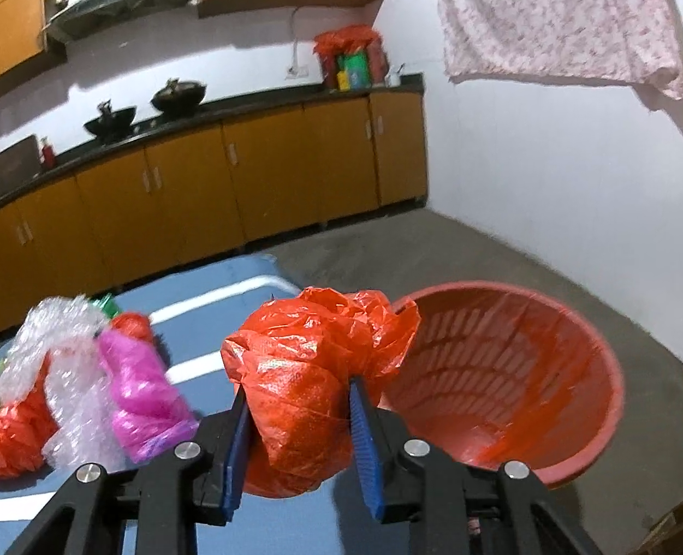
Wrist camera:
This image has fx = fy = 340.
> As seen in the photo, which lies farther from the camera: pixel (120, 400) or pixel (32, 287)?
Pixel (32, 287).
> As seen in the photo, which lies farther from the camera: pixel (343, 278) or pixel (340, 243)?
Pixel (340, 243).
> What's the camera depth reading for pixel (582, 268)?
1160 millimetres.
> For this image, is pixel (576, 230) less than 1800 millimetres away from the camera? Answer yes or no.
Yes.
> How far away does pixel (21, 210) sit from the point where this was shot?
1059 millimetres.
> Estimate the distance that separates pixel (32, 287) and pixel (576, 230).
2612 millimetres.
